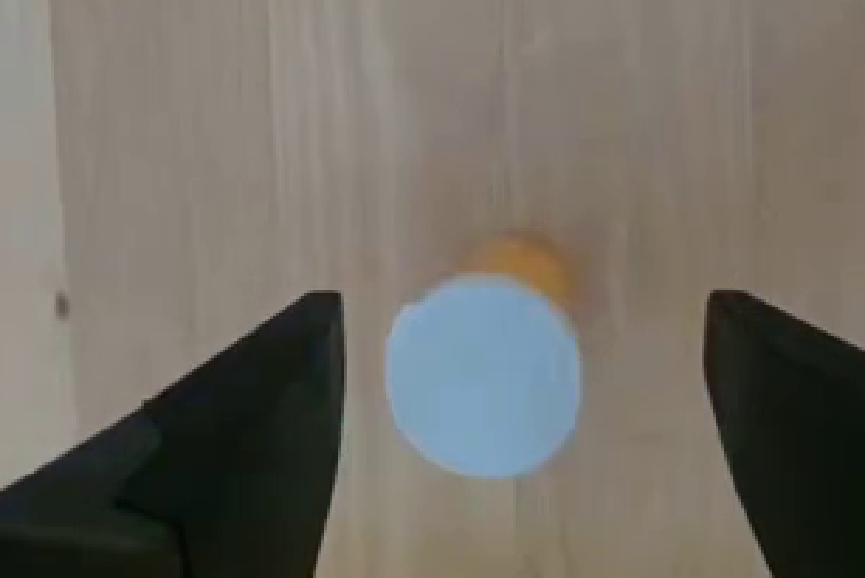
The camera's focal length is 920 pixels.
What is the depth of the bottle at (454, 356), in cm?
12.0
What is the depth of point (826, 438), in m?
0.078
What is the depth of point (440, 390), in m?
0.119
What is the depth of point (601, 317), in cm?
17.7
